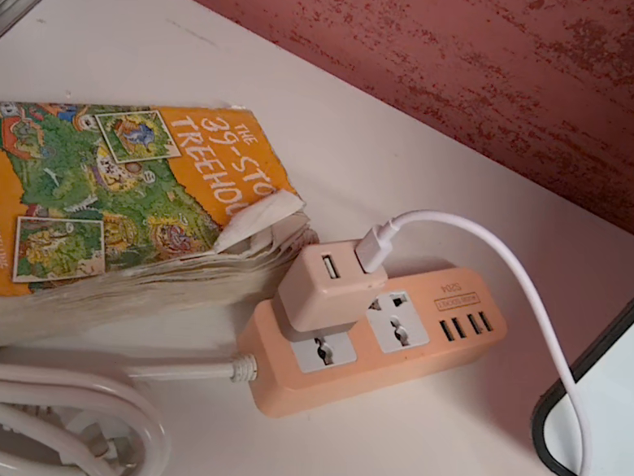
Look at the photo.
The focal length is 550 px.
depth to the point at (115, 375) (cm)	24
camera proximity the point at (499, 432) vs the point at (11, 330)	point at (11, 330)
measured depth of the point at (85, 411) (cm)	21
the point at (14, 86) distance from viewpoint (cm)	33
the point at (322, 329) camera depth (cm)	27
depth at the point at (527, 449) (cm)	33
